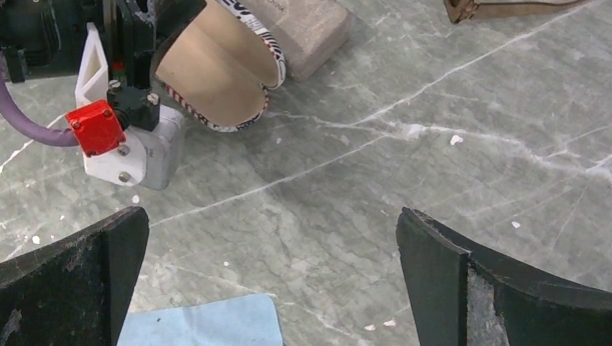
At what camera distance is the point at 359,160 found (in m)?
0.351

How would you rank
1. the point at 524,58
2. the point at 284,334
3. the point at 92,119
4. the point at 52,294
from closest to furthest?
1. the point at 52,294
2. the point at 92,119
3. the point at 284,334
4. the point at 524,58

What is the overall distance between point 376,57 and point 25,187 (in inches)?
13.10

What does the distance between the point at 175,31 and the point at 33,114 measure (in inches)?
7.96

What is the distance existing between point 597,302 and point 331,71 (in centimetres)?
32.7

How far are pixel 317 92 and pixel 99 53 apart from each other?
198mm

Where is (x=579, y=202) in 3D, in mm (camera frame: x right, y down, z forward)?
(199, 21, 324)

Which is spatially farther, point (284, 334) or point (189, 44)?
point (189, 44)

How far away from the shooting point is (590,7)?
364 millimetres

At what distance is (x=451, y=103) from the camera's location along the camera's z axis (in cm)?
35.5

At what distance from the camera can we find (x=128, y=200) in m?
0.365

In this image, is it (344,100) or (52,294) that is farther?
(344,100)

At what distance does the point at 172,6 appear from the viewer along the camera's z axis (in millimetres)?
297

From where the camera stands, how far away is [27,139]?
1.290ft

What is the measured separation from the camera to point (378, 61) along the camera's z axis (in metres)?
0.373

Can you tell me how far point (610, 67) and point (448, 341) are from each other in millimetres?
343

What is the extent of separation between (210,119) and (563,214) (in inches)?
11.23

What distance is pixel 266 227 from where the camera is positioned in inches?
13.57

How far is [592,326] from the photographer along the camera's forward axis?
56mm

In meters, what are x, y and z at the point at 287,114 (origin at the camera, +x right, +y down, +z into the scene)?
(-0.016, -0.050, 0.369)

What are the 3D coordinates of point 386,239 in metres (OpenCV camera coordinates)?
(0.060, 0.050, 0.332)

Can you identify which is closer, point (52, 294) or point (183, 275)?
point (52, 294)

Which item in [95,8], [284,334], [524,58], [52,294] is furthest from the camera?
[524,58]
